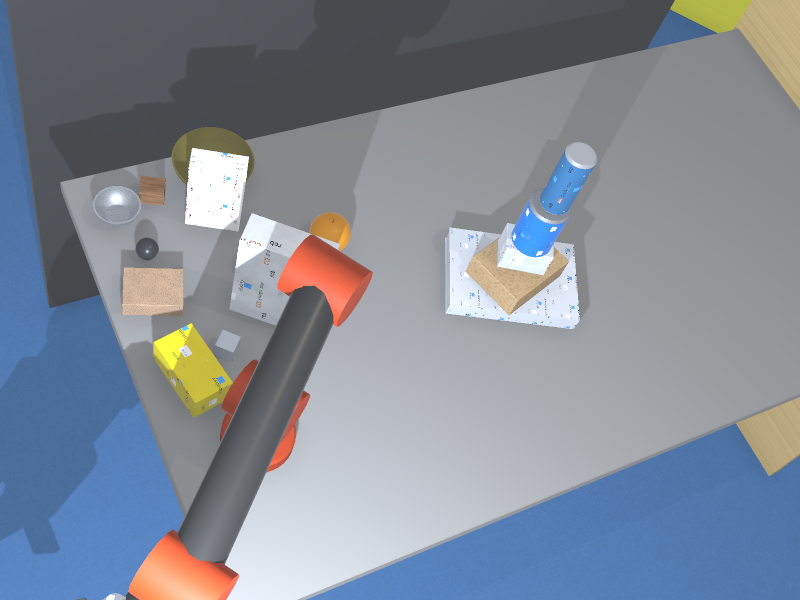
Guess how far pixel <25, 396> is from the lens. Answer in m. 2.53 metres
Guess how far the block at <152, 190> is from the lens. Answer in m. 1.89 metres
Guess how far the box at <215, 189> is from the lens. Answer in m. 1.82 metres
Guess how far the bowl at <117, 206> is from the lens. Answer in m. 1.90 metres
Guess how far the ball at <147, 248> is from the lens. Answer in m. 1.83 metres
Guess how far pixel <325, 397> is from the lens. Answer in m. 1.80 metres
If I'm looking through this camera, how far away is pixel <611, 226> in m? 2.12 metres
